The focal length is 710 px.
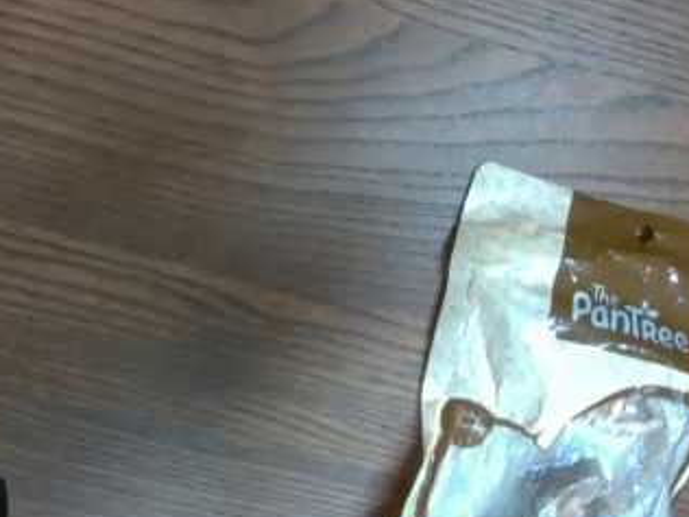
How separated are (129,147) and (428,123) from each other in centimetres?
12.4

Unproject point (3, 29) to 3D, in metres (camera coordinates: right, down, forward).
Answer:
(-0.137, -0.092, 0.286)

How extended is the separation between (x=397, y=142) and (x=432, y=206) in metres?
0.031

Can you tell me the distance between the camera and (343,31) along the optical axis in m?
0.290

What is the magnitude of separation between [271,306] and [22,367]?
10.9cm

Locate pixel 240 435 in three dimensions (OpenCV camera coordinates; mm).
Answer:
(-45, 77, 314)

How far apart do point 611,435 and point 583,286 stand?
0.212ft

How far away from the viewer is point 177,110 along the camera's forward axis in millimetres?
293

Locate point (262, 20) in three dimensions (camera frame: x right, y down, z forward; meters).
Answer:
(-0.033, -0.097, 0.289)

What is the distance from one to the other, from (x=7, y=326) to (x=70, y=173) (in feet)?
0.232

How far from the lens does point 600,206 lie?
302 mm

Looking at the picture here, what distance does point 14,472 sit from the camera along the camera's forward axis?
1.028 ft

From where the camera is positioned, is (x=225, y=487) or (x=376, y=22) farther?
(x=225, y=487)

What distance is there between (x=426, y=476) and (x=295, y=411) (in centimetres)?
6.3

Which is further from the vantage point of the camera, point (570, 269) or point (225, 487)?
point (225, 487)

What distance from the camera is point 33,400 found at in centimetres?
30.9

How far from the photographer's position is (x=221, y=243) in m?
0.301

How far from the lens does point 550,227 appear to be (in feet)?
0.968

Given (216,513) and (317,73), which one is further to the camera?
(216,513)

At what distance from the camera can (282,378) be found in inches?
12.21

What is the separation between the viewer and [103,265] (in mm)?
301
